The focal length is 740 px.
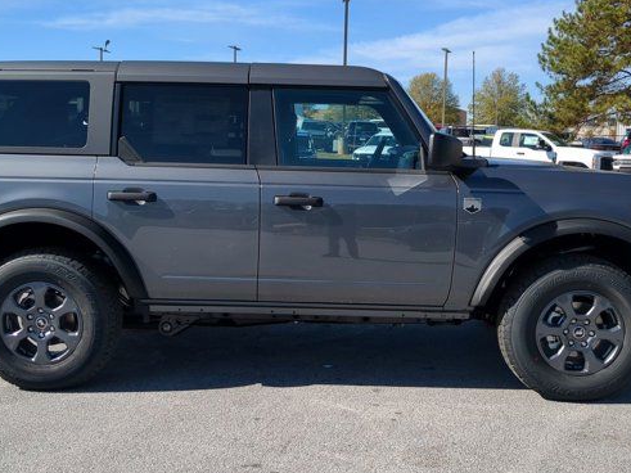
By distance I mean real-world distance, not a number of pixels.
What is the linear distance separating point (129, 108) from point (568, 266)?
9.34ft

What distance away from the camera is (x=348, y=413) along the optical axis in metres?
4.30

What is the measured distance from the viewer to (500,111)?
245 feet

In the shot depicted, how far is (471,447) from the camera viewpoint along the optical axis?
12.6 feet

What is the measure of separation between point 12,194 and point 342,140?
2.02 m

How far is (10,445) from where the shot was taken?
3.79 metres

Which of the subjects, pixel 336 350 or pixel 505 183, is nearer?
pixel 505 183

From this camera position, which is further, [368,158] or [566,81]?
[566,81]

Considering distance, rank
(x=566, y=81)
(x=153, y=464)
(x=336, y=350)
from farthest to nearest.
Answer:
1. (x=566, y=81)
2. (x=336, y=350)
3. (x=153, y=464)

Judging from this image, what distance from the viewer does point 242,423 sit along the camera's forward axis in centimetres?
412

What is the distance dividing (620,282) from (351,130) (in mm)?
1846

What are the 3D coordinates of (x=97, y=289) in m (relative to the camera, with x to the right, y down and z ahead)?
(-1.33, 0.32, 4.49)

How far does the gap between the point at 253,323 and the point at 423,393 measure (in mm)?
1160

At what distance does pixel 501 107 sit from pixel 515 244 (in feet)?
242

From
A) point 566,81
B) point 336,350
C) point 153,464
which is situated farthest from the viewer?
point 566,81

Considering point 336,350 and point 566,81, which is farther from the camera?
point 566,81

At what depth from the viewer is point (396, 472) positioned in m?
3.55

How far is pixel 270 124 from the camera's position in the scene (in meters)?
4.52

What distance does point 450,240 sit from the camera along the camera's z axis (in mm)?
4419

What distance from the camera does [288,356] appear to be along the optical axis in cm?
539

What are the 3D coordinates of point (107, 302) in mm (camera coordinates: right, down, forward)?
(-1274, 404, 4525)

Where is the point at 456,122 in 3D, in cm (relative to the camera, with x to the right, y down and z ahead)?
(1360, -1095, 7102)

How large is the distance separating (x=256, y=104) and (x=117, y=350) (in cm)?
223
